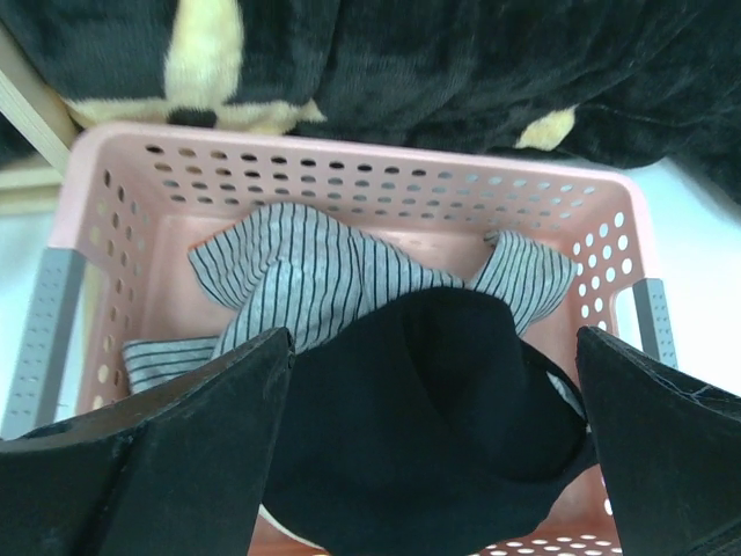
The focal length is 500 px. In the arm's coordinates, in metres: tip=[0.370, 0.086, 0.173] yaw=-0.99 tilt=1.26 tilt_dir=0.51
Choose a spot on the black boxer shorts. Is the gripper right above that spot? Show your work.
Black boxer shorts: at (423, 418)
Where the gripper would land: (397, 375)
Offset right in the picture ≈ 0.012 m
Offset up in the picture ≈ -0.018 m
Picture right, in the arm's axes = (cos(yaw), sin(yaw)) = (cos(-0.99), sin(-0.99)) = (0.549, -0.836)
Picture up, in the arm's axes = (-sin(yaw), cos(yaw)) = (0.836, 0.549)
Move = offset right · picture right + offset up · picture up = 0.012 · (0.549, -0.836) + (-0.018) · (0.836, 0.549) = (-0.008, -0.020) m
New position = tip + move = (0.370, 0.086) + (-0.008, -0.020) = (0.362, 0.066) m
Distance to move = √((-0.008)² + (-0.020)²) = 0.022 m
Lined up (within 0.02 m)? 0.022 ≥ 0.02, so no
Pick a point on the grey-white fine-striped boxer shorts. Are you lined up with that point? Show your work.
Grey-white fine-striped boxer shorts: at (296, 284)
Where the gripper would land: (397, 375)
Offset right in the picture ≈ -0.047 m
Offset up in the picture ≈ 0.049 m
Picture right, in the arm's axes = (cos(yaw), sin(yaw)) = (cos(-0.99), sin(-0.99)) = (0.549, -0.836)
Picture up, in the arm's axes = (-sin(yaw), cos(yaw)) = (0.836, 0.549)
Move = offset right · picture right + offset up · picture up = -0.047 · (0.549, -0.836) + 0.049 · (0.836, 0.549) = (0.015, 0.066) m
New position = tip + move = (0.370, 0.086) + (0.015, 0.066) = (0.385, 0.152) m
Distance to move = √(0.015² + 0.066²) = 0.068 m
Lined up (within 0.02 m)? 0.068 ≥ 0.02, so no
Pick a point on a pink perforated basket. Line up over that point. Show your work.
Pink perforated basket: at (378, 192)
Where the gripper would land: (397, 375)
Offset right in the picture ≈ -0.009 m
Offset up in the picture ≈ 0.111 m
Picture right, in the arm's axes = (cos(yaw), sin(yaw)) = (cos(-0.99), sin(-0.99)) = (0.549, -0.836)
Picture up, in the arm's axes = (-sin(yaw), cos(yaw)) = (0.836, 0.549)
Move = offset right · picture right + offset up · picture up = -0.009 · (0.549, -0.836) + 0.111 · (0.836, 0.549) = (0.088, 0.068) m
New position = tip + move = (0.370, 0.086) + (0.088, 0.068) = (0.458, 0.154) m
Distance to move = √(0.088² + 0.068²) = 0.111 m
Already lined up (within 0.02 m)? 0.111 ≥ 0.02, so no
